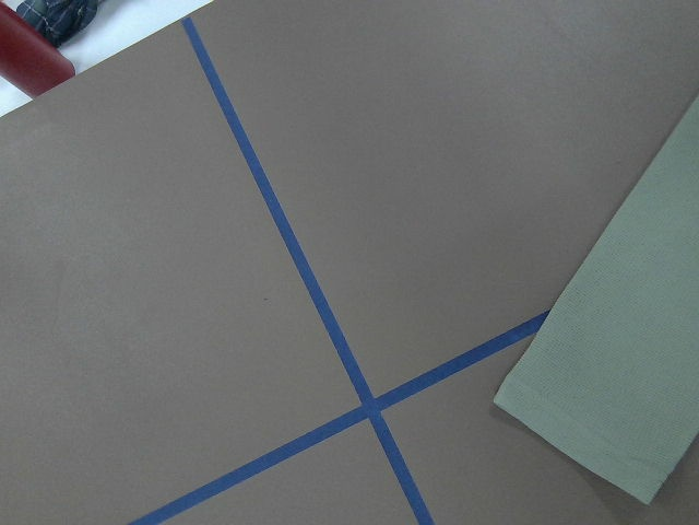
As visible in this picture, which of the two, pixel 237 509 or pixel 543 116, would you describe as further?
pixel 543 116

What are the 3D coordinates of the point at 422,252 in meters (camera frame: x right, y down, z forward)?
(0.057, -0.011, 0.400)

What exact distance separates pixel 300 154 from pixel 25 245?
260 millimetres

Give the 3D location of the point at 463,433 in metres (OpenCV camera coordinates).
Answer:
(0.082, 0.121, 0.367)

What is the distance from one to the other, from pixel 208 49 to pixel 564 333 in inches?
15.52

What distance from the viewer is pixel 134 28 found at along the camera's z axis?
64.2cm

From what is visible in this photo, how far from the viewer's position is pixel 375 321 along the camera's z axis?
39.3 centimetres

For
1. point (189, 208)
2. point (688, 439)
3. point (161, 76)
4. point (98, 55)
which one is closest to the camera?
point (688, 439)

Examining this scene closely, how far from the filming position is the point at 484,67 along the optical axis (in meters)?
0.43

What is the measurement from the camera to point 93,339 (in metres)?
0.42

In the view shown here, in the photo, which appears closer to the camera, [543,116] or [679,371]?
[679,371]

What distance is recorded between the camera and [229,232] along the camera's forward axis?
428 mm

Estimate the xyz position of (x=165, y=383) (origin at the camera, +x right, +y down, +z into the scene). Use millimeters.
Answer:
(-148, 94, 407)

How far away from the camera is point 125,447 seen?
0.40 m

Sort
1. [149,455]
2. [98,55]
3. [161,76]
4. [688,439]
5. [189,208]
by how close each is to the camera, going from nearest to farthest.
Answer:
[688,439] → [149,455] → [189,208] → [161,76] → [98,55]

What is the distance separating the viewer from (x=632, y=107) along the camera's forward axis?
402 millimetres

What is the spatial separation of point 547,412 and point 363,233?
191 mm

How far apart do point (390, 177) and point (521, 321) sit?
153mm

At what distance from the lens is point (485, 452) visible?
0.36m

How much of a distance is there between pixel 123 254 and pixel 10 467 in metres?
0.19

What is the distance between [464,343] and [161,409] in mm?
243

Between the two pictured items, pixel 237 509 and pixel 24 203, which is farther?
pixel 24 203

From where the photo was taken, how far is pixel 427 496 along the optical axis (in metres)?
0.36
